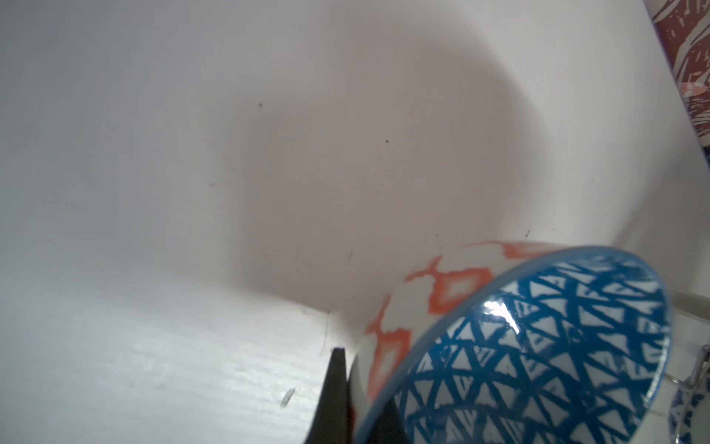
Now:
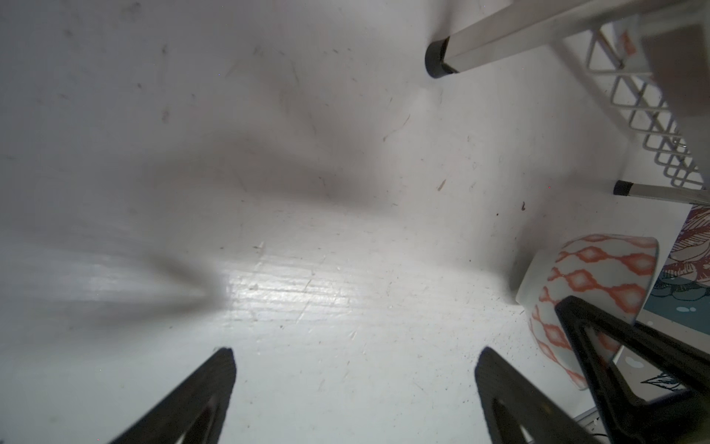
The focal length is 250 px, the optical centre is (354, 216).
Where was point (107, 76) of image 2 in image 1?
out of view
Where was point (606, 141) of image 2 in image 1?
out of view
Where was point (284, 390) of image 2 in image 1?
out of view
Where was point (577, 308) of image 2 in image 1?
moved
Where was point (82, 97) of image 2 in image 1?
out of view
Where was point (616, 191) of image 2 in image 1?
out of view
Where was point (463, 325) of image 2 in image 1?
out of view
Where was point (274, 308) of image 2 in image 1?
out of view
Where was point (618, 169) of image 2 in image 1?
out of view
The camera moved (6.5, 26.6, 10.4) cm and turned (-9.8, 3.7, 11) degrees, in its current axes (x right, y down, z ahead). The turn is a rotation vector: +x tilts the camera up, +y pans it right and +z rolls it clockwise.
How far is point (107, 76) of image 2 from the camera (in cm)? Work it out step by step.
Match in image 1: out of view, so can't triangulate
Estimated depth: about 7.7 cm
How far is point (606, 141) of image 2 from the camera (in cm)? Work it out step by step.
Match in image 1: out of view, so can't triangulate
Estimated depth: about 24.3 cm
